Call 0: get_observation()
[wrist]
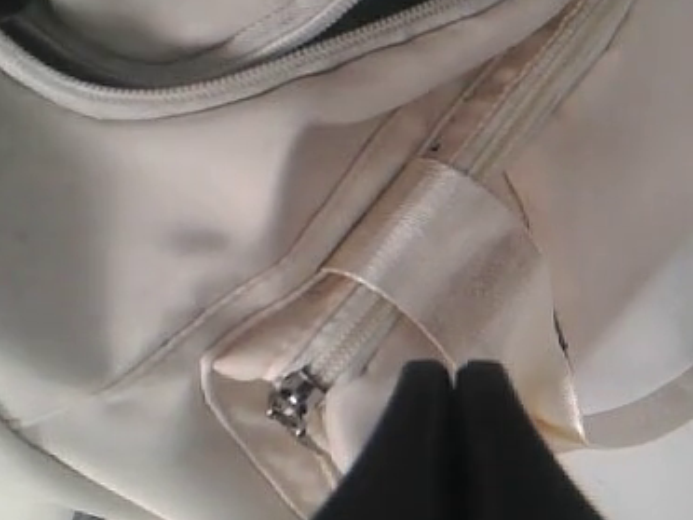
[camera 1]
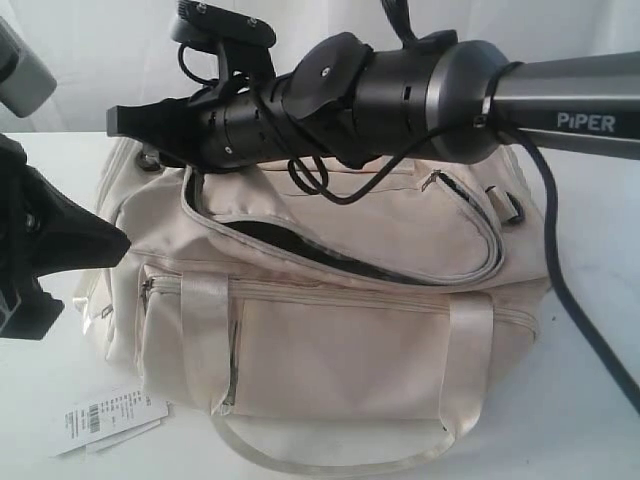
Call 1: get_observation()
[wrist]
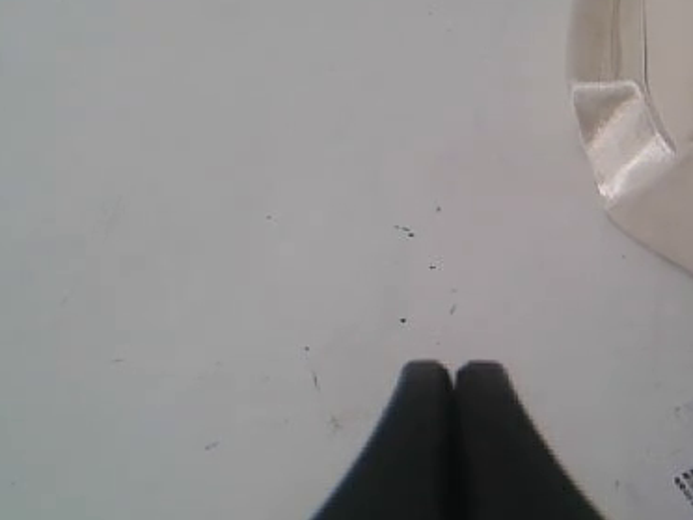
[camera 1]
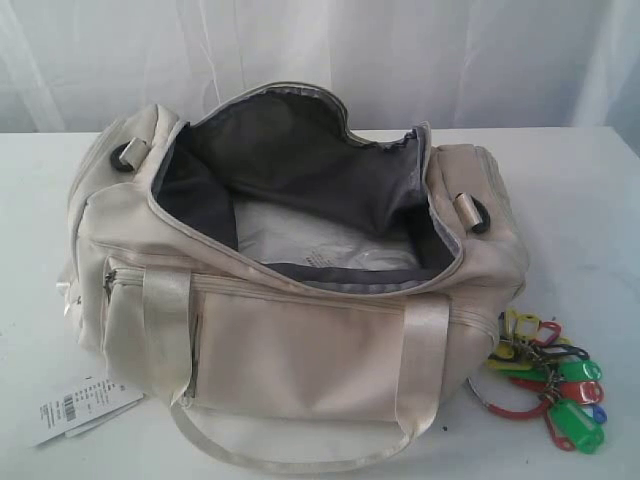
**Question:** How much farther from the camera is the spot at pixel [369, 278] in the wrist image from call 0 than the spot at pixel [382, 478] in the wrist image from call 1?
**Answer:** 10.3cm.

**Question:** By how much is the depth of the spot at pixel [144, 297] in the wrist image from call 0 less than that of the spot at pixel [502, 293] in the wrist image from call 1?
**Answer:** 2.8cm.

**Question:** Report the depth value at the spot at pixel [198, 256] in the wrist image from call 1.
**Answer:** 22.7cm.

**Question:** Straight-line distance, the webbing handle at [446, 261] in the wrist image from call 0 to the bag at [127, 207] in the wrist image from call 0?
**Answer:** 6.6cm.

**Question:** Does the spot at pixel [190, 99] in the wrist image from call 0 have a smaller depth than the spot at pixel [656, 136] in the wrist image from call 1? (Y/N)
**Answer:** Y.

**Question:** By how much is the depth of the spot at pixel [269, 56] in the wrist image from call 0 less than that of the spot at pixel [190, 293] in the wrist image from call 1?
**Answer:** 4.6cm.

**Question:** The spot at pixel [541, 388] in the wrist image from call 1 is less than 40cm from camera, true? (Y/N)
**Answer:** Y.

